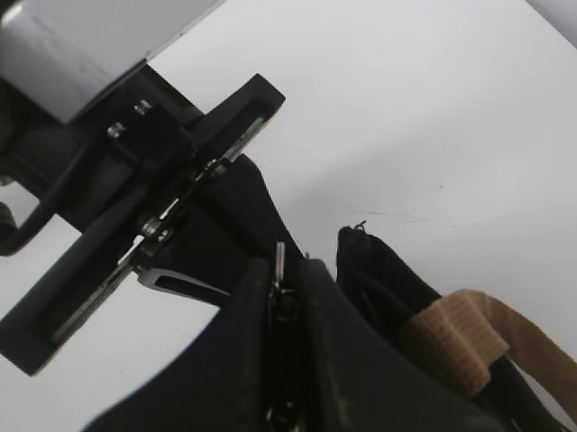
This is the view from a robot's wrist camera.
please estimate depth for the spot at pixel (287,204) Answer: About 36.2 cm
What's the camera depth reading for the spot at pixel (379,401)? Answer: About 6.1 cm
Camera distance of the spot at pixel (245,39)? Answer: About 43.7 cm
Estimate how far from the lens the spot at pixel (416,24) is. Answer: About 41.1 cm
